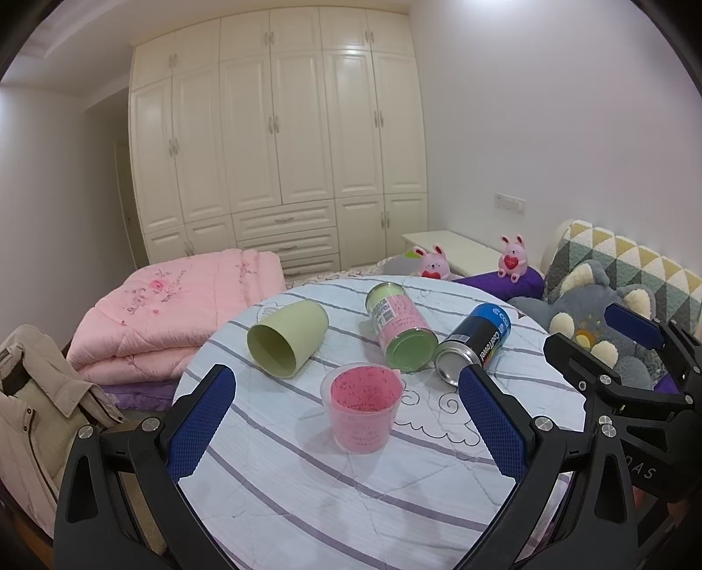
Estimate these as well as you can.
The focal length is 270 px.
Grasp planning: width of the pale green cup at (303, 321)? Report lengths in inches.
~2.8 in
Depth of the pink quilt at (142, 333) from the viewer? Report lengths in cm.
~69.7 cm
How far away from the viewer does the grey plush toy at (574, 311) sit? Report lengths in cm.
~59.9 cm
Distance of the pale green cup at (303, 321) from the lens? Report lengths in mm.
~335 mm
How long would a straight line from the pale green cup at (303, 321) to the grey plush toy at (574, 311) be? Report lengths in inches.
~31.1 in
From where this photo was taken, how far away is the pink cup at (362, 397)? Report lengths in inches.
~9.6 in
